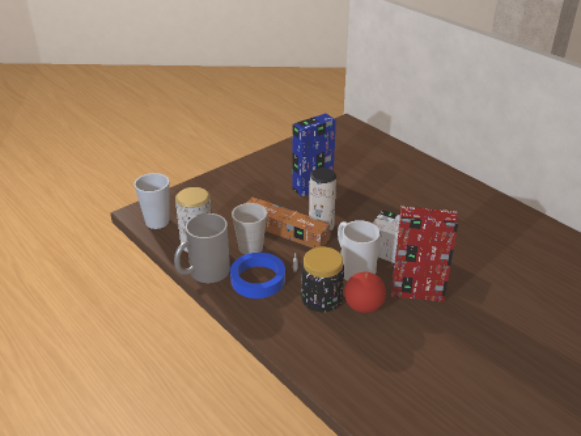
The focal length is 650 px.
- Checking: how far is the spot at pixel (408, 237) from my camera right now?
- ~1111 mm
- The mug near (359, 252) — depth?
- ~1181 mm
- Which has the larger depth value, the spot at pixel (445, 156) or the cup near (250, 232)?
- the spot at pixel (445, 156)
